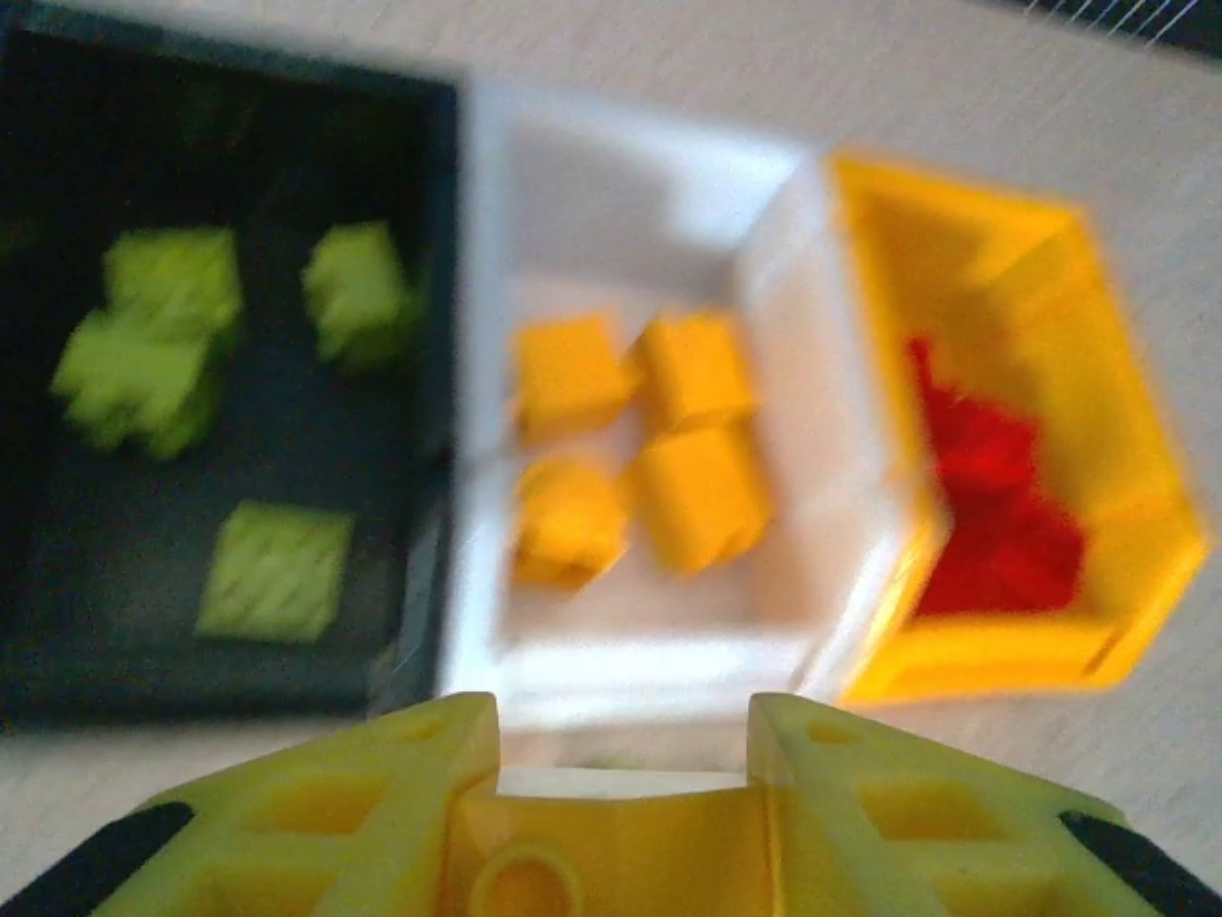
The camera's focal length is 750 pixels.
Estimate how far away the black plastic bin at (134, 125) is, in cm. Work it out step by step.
Actual size ≈ 17.5 cm
Edges: (229, 44), (229, 711)
Size in the image = 711 - 44 = 667 px
Depth = focal length × actual size / size in the image = 750 × 17.5 / 667 = 19.7 cm
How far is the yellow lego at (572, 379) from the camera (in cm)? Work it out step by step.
Actual size ≈ 3.8 cm
Edges: (563, 320), (581, 431)
Size in the image = √((581 - 563)² + (431 - 320)²) = 112 px
Depth = focal length × actual size / size in the image = 750 × 3.8 / 112 = 25.4 cm
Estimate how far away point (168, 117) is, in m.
0.215
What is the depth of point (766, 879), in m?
0.076
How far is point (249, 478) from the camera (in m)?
0.229
